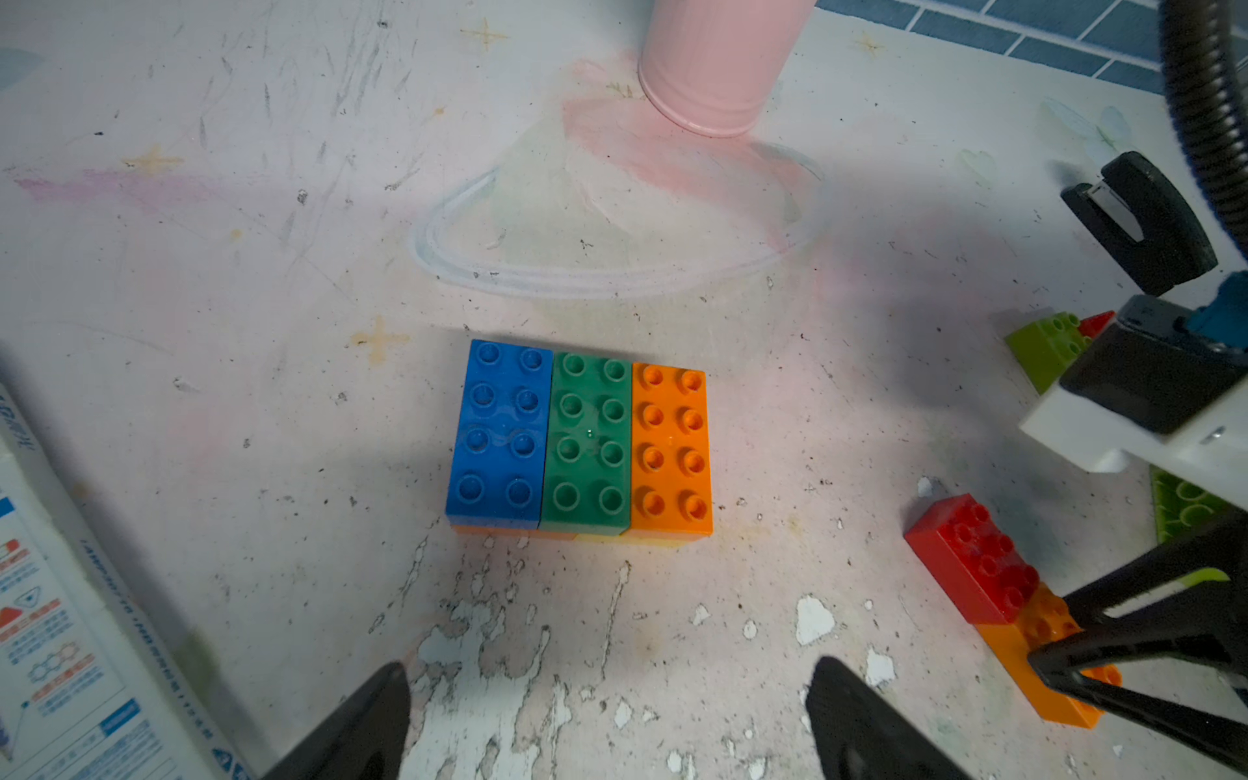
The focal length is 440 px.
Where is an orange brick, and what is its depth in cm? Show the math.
Pixel: (673, 507)
Edges: (667, 539), (678, 368)
Apparent size = √((678 - 667)² + (539 - 368)²) = 171 px
Actual size ≈ 6.5 cm
Depth = focal length · actual size / apparent size = 440 · 6.5 / 171 = 16.7 cm
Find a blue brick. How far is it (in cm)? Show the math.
Pixel: (504, 407)
Edges: (491, 526), (509, 344)
Apparent size = √((509 - 491)² + (526 - 344)²) = 183 px
Actual size ≈ 6.5 cm
Depth = focal length · actual size / apparent size = 440 · 6.5 / 183 = 15.6 cm
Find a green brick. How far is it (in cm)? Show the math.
Pixel: (587, 480)
Edges: (583, 533), (598, 357)
Apparent size = √((598 - 583)² + (533 - 357)²) = 177 px
Actual size ≈ 6.5 cm
Depth = focal length · actual size / apparent size = 440 · 6.5 / 177 = 16.2 cm
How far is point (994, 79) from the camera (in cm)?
40.2
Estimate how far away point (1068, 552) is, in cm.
24.0
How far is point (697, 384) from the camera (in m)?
0.179
